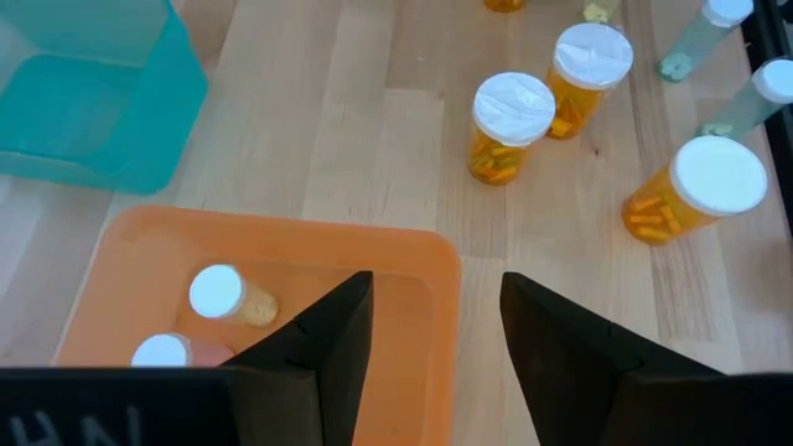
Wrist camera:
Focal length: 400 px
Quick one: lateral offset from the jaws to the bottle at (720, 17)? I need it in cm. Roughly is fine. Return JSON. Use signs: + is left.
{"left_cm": -19}
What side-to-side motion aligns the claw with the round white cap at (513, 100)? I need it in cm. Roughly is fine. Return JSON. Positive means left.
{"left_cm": -5}
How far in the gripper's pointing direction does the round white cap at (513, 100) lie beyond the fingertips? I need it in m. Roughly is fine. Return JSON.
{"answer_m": 0.14}
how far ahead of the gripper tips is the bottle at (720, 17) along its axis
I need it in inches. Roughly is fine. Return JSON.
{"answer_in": 7}
